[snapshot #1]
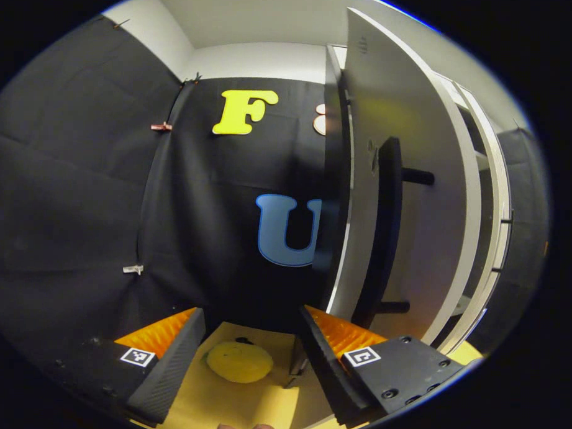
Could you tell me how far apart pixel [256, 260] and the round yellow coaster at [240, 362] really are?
490 millimeters.

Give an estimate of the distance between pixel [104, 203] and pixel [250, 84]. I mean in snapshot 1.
990 millimeters.

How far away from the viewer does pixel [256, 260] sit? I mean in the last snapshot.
824 millimeters.

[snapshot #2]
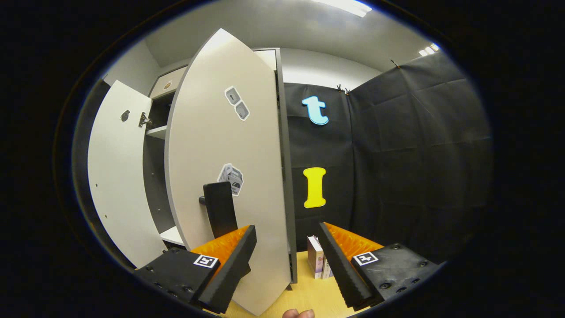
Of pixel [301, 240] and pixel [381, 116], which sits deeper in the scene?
Pixel [301, 240].

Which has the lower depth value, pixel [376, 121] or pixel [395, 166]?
Pixel [395, 166].

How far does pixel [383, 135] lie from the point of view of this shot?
797 millimeters.

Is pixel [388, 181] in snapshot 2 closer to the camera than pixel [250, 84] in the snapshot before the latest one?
Yes.

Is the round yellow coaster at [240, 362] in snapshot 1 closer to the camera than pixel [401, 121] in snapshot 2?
Yes.

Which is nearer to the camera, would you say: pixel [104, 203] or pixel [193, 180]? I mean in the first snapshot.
Pixel [104, 203].

